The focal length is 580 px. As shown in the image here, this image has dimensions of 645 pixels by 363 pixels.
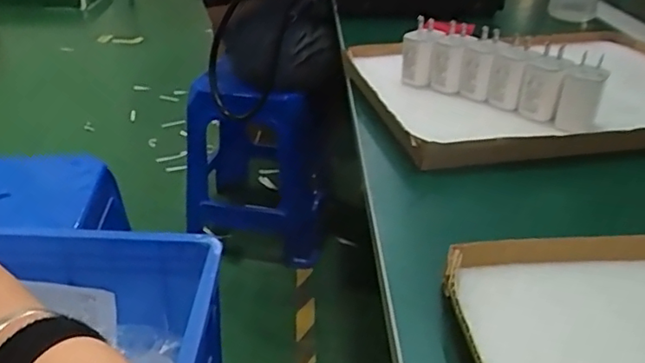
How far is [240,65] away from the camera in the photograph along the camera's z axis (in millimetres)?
1588

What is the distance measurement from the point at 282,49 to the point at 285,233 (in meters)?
0.503

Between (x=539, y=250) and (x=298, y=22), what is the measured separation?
1223mm

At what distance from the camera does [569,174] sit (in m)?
0.451

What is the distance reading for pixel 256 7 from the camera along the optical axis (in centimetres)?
147.5

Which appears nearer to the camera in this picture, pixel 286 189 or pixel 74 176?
pixel 74 176

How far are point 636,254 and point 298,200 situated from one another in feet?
5.506

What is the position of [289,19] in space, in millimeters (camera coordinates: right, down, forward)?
(-84, -406, 1462)

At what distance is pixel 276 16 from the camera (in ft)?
4.813

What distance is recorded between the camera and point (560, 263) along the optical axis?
12.97 inches

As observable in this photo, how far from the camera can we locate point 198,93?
4.862ft

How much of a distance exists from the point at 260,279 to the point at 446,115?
1088 mm

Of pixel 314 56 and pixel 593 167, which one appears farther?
pixel 314 56

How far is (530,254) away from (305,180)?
1.615 meters

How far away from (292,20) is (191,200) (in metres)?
0.580

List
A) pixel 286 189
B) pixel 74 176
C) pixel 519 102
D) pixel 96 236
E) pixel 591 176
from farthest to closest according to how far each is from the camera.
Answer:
1. pixel 286 189
2. pixel 74 176
3. pixel 96 236
4. pixel 519 102
5. pixel 591 176

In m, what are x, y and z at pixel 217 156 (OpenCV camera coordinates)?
(-0.371, -0.087, 2.052)

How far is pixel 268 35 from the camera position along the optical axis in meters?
1.508

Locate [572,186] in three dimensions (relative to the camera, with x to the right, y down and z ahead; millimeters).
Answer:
(193, 4, 449)

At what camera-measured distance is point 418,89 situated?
587 millimetres

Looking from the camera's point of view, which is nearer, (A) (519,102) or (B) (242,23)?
(A) (519,102)

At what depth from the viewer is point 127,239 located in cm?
77.7

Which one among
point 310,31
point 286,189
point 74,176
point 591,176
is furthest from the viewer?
point 286,189
